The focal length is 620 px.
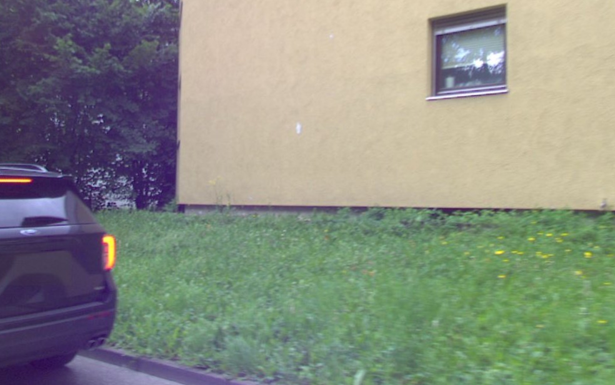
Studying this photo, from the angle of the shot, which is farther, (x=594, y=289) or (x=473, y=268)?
(x=473, y=268)

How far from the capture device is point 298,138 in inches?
402

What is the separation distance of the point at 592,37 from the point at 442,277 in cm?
376

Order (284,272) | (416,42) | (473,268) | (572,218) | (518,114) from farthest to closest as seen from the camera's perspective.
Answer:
1. (416,42)
2. (518,114)
3. (572,218)
4. (284,272)
5. (473,268)

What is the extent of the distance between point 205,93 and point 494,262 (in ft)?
21.8

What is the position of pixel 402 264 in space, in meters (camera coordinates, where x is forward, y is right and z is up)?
(6.68, 0.96, -0.72)

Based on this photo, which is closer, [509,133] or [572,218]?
[572,218]

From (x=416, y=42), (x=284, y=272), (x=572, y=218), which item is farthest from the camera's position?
(x=416, y=42)

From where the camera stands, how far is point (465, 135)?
28.8 feet

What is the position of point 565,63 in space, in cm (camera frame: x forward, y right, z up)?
(809, 308, 152)

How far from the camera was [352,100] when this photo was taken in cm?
974

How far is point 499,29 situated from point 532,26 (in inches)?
24.1

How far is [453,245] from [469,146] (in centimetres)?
219

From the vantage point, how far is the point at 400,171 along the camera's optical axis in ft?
30.3

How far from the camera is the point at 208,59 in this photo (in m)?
11.4

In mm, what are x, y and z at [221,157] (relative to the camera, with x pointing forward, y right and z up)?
(11170, -1566, 618)

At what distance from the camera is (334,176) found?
32.4 feet

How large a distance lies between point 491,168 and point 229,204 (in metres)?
3.86

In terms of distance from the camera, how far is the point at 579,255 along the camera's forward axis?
678cm

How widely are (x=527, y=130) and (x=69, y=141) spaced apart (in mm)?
9949

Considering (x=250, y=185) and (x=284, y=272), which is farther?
(x=250, y=185)

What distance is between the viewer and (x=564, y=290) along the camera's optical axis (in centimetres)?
572

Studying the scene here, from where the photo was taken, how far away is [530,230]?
7639 mm
